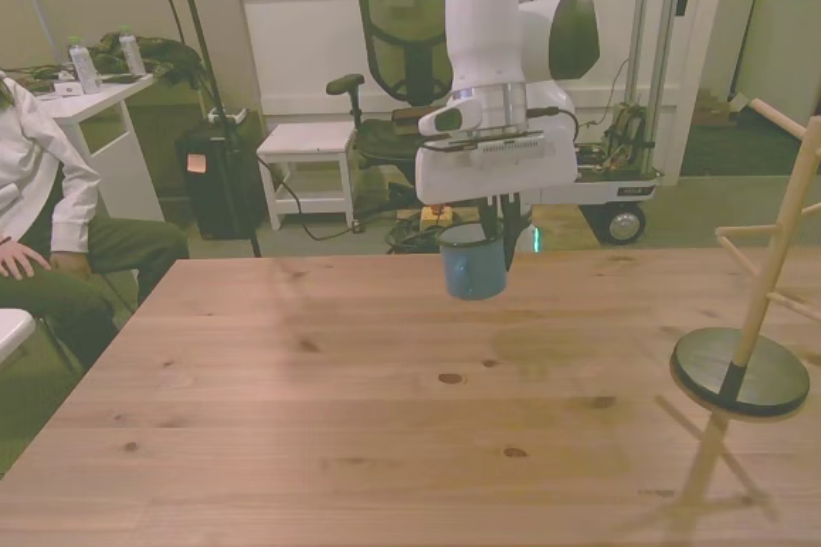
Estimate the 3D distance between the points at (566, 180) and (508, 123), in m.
0.110
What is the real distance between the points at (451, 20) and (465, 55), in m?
0.042
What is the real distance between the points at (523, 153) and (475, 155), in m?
0.060
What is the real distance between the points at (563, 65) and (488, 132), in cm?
13.4
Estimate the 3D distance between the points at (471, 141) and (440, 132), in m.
0.042
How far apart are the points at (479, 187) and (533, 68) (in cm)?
16.6
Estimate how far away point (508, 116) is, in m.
0.634
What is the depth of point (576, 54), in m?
0.665
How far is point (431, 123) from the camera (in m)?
0.636
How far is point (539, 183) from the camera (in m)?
0.686
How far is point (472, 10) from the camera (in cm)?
60.2
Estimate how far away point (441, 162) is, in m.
0.665
